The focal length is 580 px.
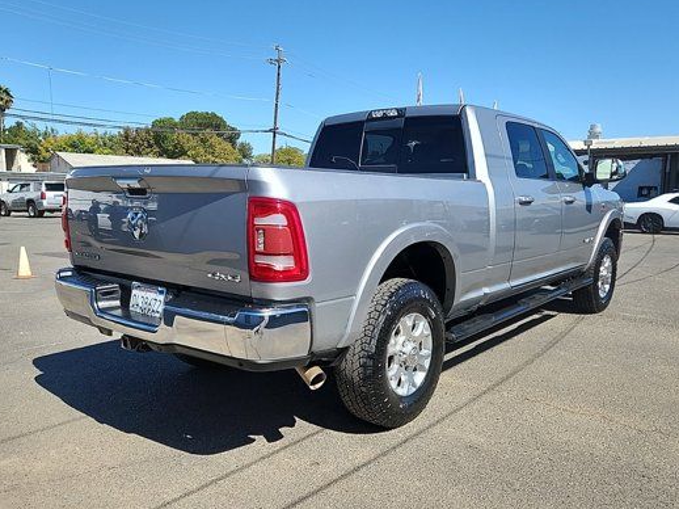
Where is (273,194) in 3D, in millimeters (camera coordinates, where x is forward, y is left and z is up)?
(2681, 305, 276)

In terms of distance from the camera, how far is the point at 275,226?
269 centimetres

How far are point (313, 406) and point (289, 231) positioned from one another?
64.5 inches

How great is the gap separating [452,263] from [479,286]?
0.51 m

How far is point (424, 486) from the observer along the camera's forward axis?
9.29 ft

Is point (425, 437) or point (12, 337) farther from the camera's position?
point (12, 337)

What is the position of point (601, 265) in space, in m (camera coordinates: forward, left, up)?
(6.42, -2.95, -0.13)

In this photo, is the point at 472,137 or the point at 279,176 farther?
the point at 472,137

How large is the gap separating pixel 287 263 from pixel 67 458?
171 centimetres

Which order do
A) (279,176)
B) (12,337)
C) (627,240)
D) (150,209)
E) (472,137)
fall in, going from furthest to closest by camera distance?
(627,240) > (12,337) > (472,137) > (150,209) > (279,176)

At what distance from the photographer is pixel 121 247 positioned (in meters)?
3.46

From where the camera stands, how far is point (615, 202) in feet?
22.3

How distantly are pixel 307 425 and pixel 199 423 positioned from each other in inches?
26.6

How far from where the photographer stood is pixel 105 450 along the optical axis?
129 inches

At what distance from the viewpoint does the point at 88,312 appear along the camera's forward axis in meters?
3.55

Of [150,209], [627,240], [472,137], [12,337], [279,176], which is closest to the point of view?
[279,176]

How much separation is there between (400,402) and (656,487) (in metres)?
1.36

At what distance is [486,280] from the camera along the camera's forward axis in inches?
168

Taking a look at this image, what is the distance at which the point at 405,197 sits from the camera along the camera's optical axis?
11.0ft

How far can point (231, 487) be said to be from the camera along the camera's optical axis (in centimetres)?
287

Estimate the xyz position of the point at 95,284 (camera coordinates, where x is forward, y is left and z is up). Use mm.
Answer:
(3610, 1506, -182)

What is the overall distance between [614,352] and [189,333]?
3888 mm

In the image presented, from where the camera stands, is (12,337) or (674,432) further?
(12,337)
